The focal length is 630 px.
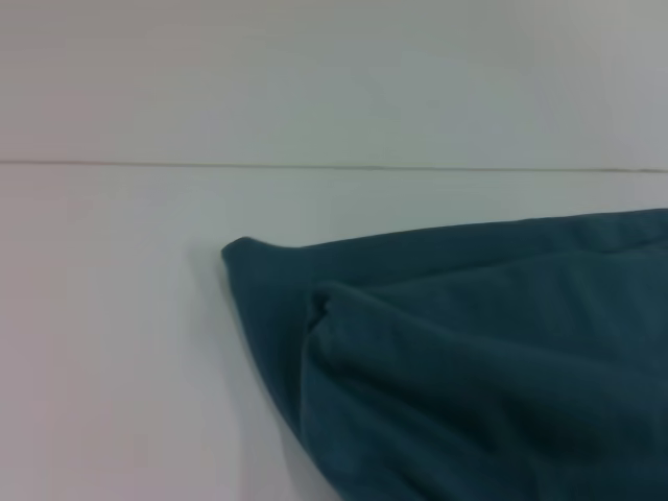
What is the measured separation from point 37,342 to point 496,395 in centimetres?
16.4

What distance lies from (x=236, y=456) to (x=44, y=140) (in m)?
0.17

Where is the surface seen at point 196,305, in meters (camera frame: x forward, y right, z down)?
(0.242, -0.050, 0.019)

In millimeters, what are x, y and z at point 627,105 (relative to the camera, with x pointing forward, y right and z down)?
(427, 199, -99)

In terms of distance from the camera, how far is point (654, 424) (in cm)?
24.7

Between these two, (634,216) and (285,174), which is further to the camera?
(634,216)

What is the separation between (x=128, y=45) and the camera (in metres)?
0.34

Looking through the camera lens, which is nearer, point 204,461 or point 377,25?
point 204,461

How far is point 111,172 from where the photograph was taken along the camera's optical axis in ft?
0.91

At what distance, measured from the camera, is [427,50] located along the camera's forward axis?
16.33 inches

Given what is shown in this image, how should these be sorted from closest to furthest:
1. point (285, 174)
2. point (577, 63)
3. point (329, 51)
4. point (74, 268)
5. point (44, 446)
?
point (44, 446)
point (74, 268)
point (285, 174)
point (329, 51)
point (577, 63)

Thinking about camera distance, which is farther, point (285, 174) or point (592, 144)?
point (592, 144)

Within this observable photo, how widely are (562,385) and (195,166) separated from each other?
182 mm

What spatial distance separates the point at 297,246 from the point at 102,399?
4.00 inches

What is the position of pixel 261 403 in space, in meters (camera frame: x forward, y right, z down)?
(0.220, -0.023, 0.052)

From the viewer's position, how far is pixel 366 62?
1.270ft

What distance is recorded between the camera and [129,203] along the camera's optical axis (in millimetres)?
268

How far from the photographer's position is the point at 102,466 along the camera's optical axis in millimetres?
195

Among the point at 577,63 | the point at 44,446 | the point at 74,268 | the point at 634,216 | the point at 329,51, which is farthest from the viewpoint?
the point at 577,63

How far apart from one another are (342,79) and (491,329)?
17.8 centimetres

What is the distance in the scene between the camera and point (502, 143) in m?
0.36

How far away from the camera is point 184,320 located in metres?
0.24

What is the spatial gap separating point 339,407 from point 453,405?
4.3cm
